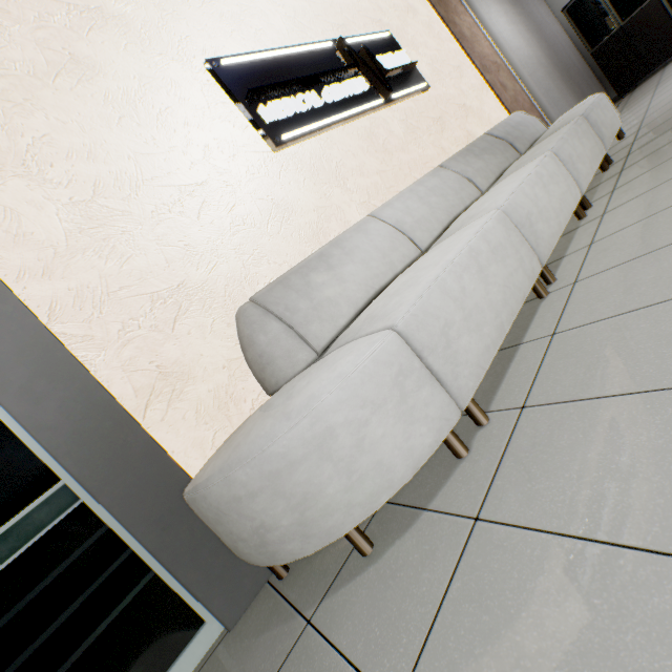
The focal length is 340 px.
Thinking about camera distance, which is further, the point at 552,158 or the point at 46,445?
the point at 552,158

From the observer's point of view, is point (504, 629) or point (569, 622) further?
point (504, 629)

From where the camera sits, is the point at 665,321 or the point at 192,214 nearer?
the point at 665,321

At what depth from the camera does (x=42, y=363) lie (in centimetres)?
142

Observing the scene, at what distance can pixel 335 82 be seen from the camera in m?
2.94

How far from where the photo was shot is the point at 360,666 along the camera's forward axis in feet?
3.04

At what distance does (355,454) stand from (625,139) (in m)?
5.08

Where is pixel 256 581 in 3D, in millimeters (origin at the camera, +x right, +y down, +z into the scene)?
(-368, 1139, 1562)

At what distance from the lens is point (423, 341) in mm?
1296

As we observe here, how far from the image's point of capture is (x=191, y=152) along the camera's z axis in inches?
82.8

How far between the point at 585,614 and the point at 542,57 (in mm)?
8034

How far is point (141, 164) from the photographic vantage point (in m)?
1.92

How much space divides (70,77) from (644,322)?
304 cm

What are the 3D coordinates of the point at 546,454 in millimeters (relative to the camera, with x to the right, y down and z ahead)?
(671, 377, 1071)

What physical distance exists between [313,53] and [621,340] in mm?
3230

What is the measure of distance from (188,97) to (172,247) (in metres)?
1.14

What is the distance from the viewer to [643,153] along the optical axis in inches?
117

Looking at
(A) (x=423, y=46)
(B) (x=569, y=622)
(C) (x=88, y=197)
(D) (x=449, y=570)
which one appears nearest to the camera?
(B) (x=569, y=622)

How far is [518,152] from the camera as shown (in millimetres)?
3770

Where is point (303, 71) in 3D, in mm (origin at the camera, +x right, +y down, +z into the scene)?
(-265, -2181, 2775)

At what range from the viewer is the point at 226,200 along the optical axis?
6.96ft

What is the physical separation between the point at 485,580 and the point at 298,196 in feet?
7.69

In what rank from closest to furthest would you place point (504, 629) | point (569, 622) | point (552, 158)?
point (569, 622), point (504, 629), point (552, 158)
